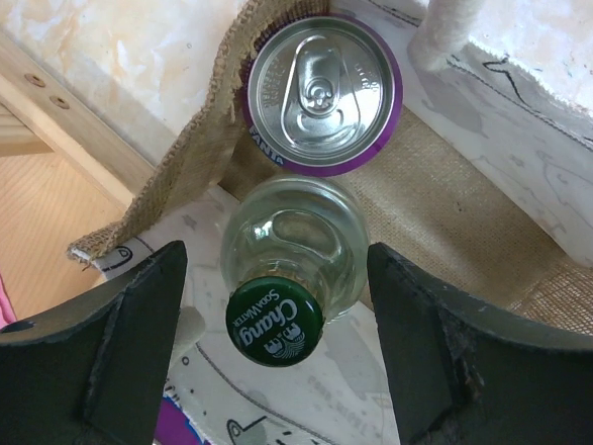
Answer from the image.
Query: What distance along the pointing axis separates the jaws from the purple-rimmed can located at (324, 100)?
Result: approx. 0.041 metres
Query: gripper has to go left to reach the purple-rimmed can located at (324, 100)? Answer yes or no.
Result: no
